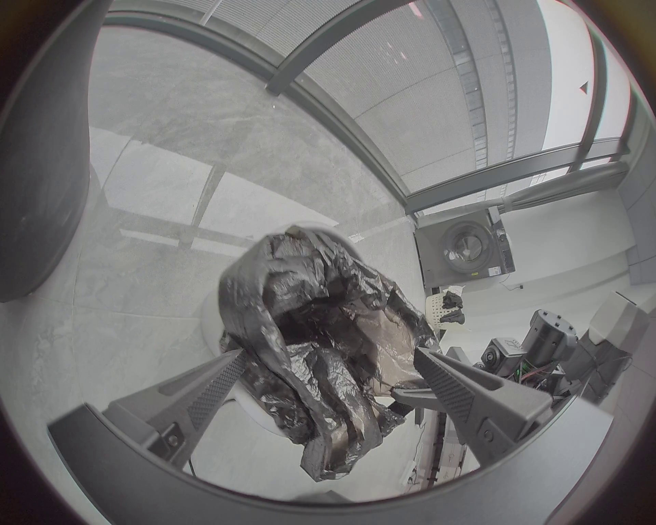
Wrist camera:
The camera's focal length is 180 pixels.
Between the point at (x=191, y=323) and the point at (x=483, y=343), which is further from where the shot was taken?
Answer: point at (x=483, y=343)
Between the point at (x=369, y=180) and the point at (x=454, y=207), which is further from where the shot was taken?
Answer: point at (x=454, y=207)
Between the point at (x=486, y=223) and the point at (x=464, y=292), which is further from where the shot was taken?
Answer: point at (x=464, y=292)
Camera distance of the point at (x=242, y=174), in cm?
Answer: 39.4
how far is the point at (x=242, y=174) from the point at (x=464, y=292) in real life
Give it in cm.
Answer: 183.4
